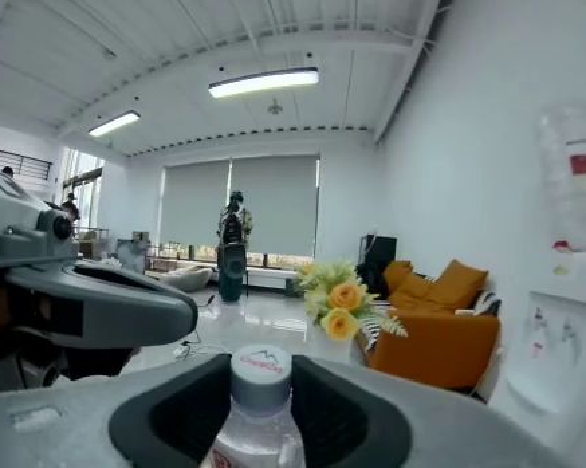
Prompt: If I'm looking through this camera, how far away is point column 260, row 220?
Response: 390 cm

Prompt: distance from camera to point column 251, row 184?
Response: 396 cm

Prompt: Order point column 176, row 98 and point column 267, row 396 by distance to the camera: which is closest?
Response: point column 267, row 396

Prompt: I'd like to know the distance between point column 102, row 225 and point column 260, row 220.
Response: 450 cm

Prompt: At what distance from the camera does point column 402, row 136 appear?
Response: 257 cm

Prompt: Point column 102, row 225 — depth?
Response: 410 cm

